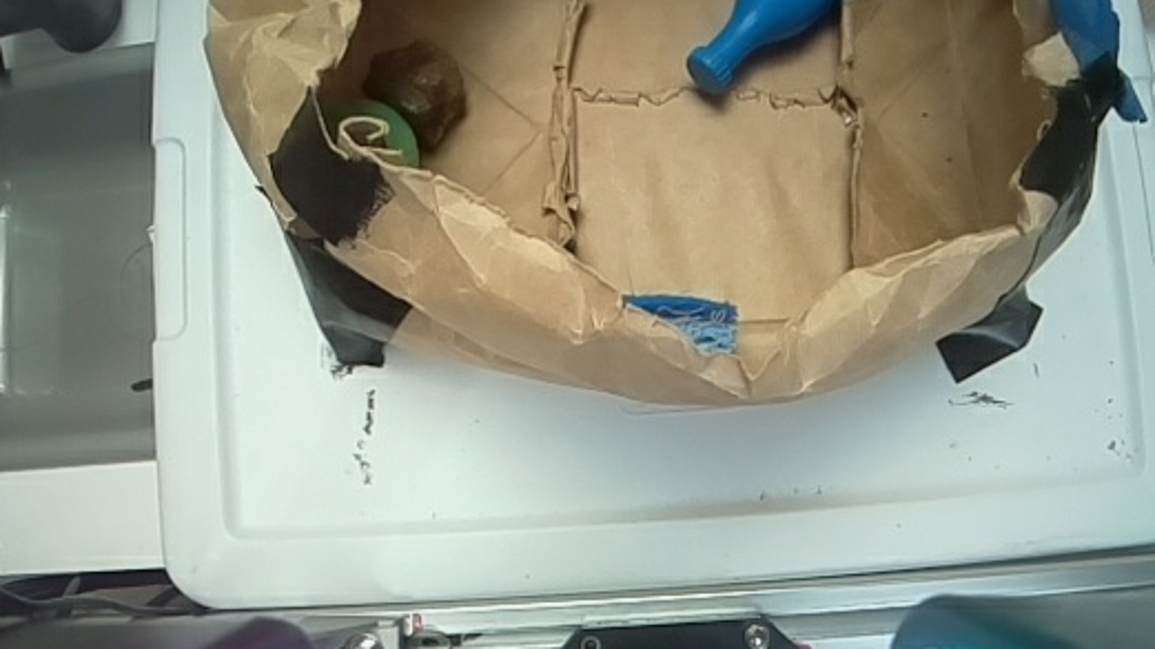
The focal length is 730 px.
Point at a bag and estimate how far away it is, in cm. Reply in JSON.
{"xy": [867, 202], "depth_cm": 26.8}
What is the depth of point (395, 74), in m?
0.26
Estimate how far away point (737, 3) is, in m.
0.26
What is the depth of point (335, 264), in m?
0.19
